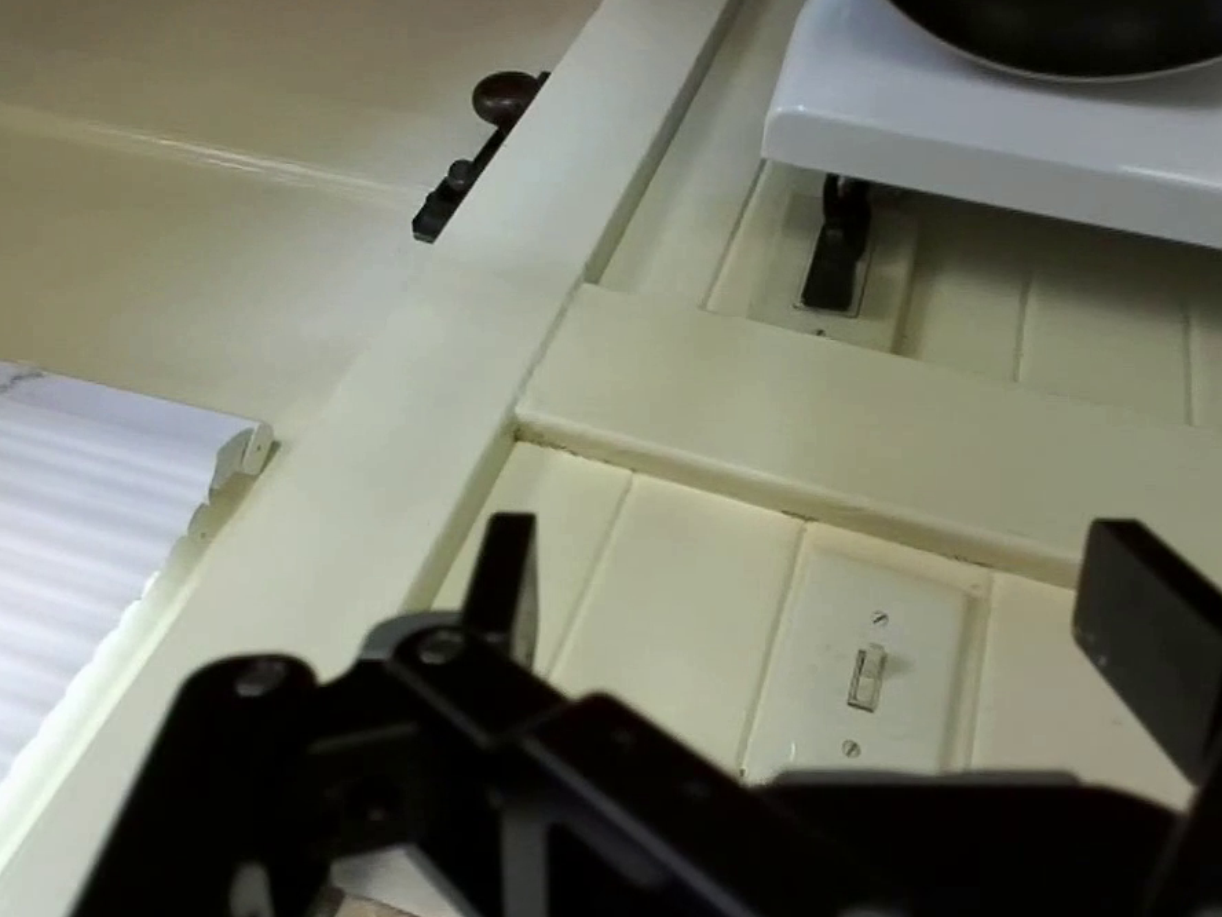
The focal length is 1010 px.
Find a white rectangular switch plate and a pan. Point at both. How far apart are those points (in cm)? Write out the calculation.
White rectangular switch plate: pixel (864, 653), depth ≈ 42.3 cm
Pan: pixel (1074, 10), depth ≈ 47.0 cm
Gap across the image ≈ 30.9 cm
Depth gap = 47.0 − 42.3 = 4.7 cm
Distance = √(gap across the image² + depth gap²) = √(30.9² + 4.7²) = 31.3 cm
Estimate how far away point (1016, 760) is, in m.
0.392
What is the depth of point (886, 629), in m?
0.429
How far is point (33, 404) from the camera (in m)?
0.608
